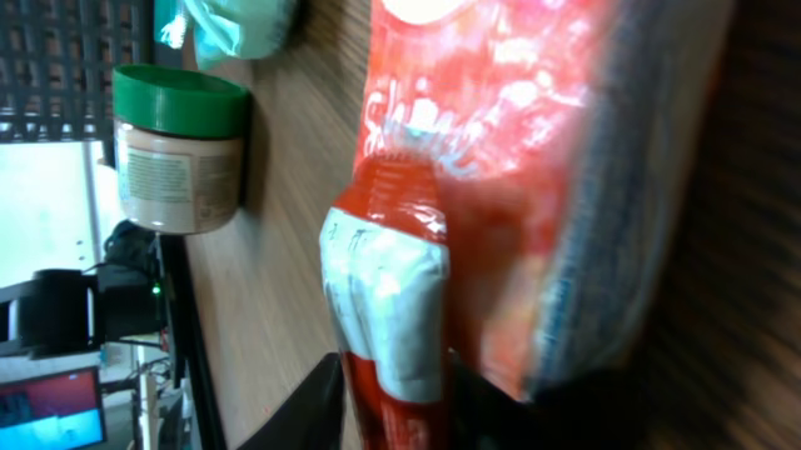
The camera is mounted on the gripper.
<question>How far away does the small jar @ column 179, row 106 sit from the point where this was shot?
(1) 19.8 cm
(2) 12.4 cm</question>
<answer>(1)</answer>
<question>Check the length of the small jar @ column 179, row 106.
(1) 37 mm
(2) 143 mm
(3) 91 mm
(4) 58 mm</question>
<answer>(3)</answer>
